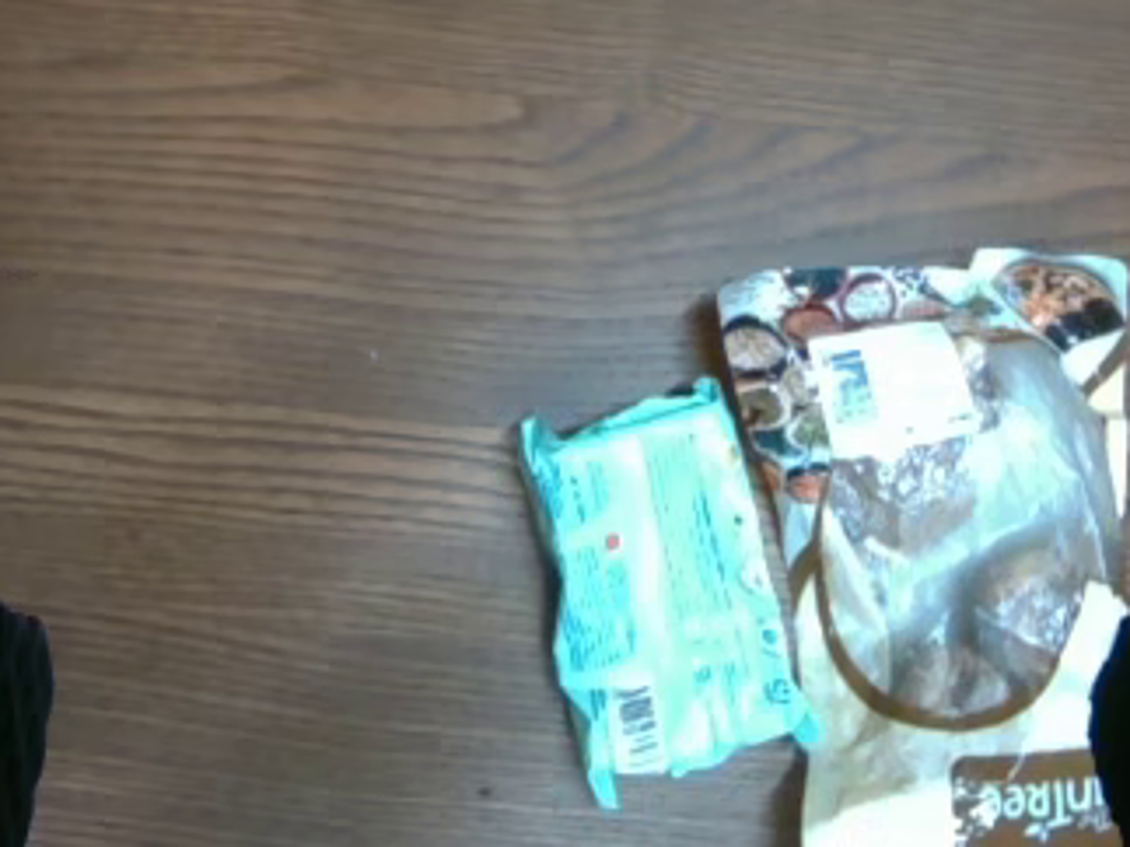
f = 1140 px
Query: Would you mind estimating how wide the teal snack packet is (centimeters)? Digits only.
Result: 6.8
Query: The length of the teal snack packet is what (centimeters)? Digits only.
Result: 11.3
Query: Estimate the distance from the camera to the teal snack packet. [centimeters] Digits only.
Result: 36.0
